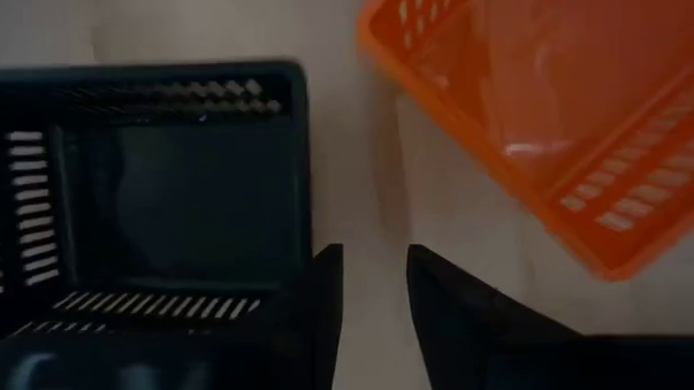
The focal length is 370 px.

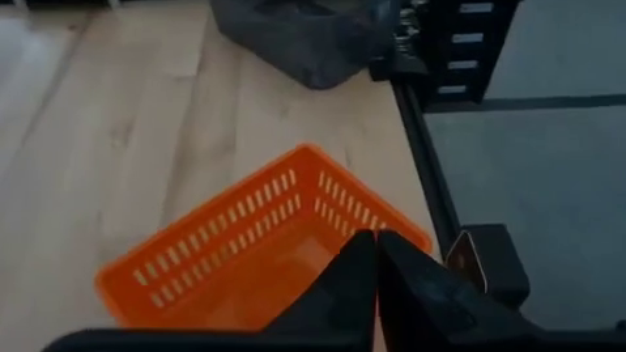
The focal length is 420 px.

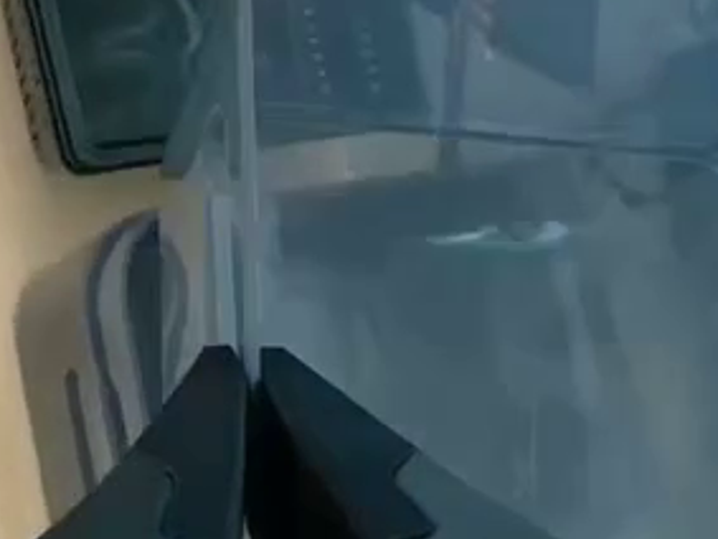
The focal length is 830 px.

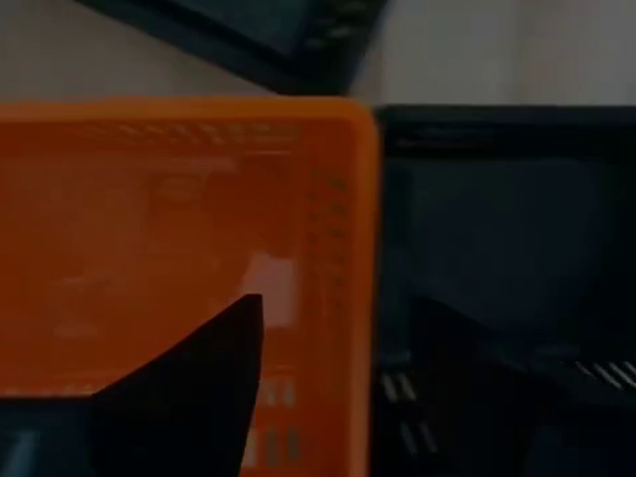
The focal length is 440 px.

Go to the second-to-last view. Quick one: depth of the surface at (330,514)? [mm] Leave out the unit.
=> 69
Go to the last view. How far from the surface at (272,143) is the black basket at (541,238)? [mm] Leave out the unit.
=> 121
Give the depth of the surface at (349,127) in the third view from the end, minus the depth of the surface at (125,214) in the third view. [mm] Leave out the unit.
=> 84
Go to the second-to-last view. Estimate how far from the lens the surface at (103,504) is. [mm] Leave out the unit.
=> 61
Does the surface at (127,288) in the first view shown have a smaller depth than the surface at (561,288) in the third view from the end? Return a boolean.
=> True
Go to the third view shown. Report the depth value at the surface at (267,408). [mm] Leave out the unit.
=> 88
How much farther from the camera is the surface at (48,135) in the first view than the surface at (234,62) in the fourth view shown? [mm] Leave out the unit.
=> 31
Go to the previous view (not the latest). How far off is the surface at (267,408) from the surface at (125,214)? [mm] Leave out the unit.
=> 237
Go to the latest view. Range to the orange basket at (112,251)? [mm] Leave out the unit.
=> 157
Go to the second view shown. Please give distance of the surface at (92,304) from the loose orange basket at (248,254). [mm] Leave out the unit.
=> 106
